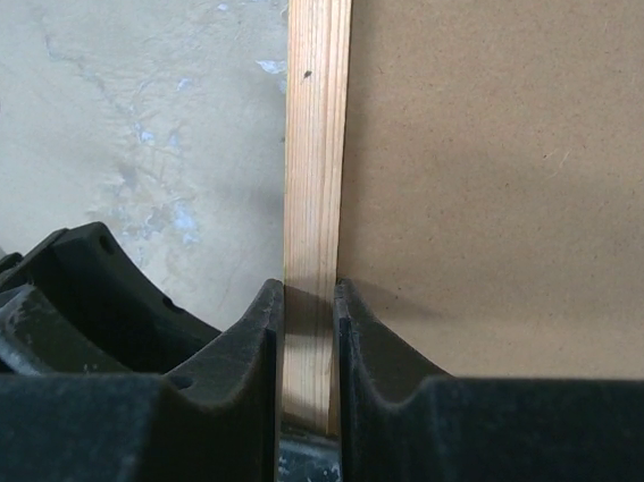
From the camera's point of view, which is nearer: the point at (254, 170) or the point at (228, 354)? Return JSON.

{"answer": "point at (228, 354)"}

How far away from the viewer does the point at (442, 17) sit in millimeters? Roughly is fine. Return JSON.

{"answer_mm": 126}

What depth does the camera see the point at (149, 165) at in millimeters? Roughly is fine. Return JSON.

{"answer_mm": 328}

